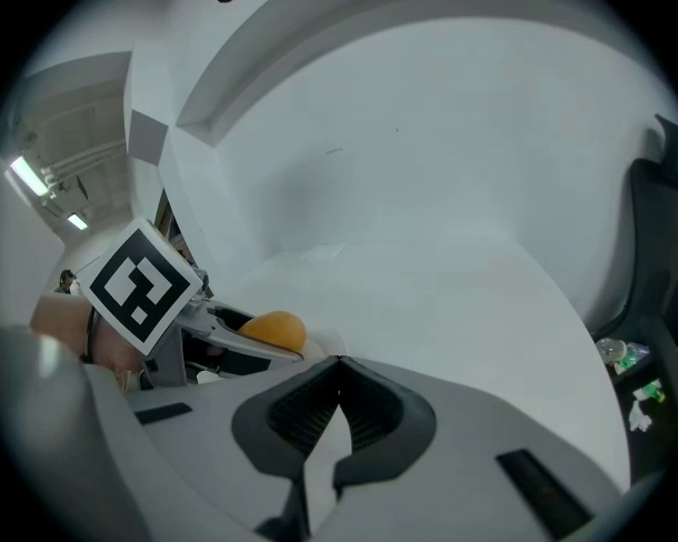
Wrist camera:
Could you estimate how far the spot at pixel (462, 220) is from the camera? approx. 350 mm
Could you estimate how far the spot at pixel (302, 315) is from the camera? approx. 290 mm
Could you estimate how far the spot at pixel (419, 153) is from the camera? approx. 322 mm
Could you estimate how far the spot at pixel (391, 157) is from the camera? approx. 355 mm
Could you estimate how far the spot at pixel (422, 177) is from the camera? approx. 347 mm
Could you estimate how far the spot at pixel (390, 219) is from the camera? approx. 439 mm
